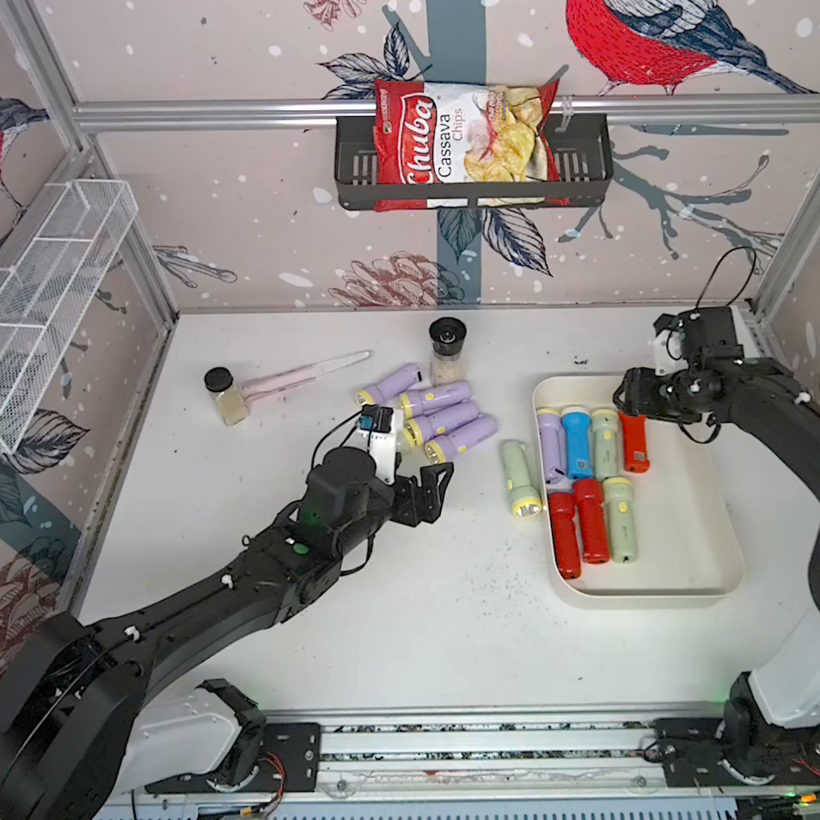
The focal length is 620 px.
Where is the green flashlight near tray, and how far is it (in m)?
(522, 476), 0.965 m
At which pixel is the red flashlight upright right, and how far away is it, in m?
(562, 507), 0.918 m
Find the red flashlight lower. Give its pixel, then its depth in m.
(590, 492), 0.944 m
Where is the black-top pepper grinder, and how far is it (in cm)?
(447, 333), 103.8 cm
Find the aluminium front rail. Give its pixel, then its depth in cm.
(574, 755), 75.7 cm
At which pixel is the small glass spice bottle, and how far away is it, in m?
(219, 381), 0.985 m
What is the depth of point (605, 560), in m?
0.889
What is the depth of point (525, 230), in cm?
115.8
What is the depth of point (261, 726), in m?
0.682
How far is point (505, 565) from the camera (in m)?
0.905
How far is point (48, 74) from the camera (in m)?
0.884
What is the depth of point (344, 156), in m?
0.961
